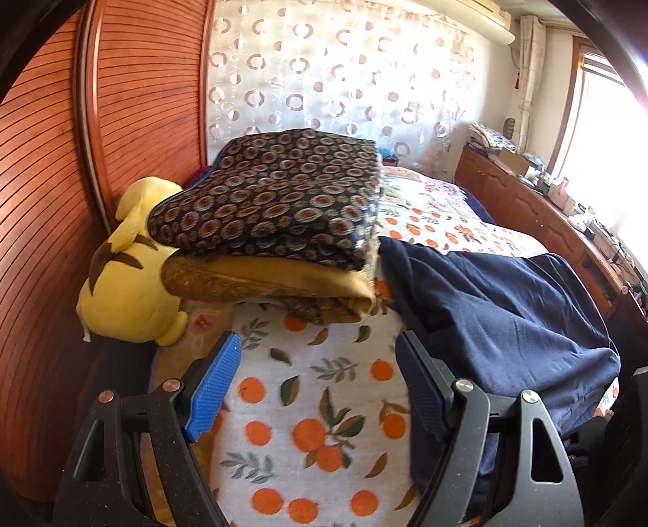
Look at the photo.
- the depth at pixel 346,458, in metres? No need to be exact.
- 0.14 m
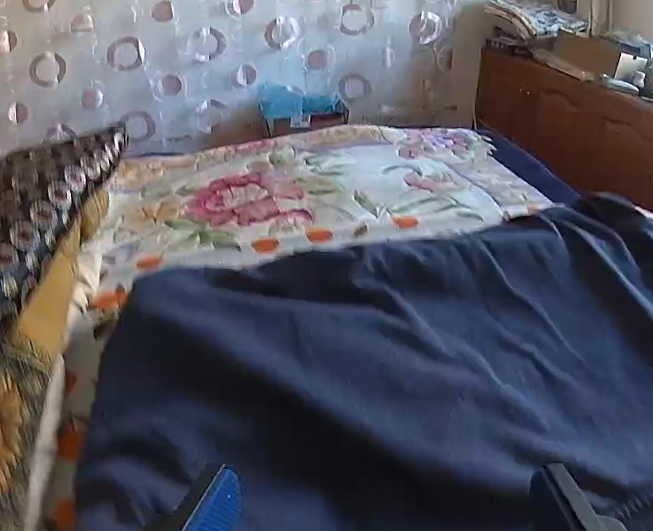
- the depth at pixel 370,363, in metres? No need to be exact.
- 0.22 m
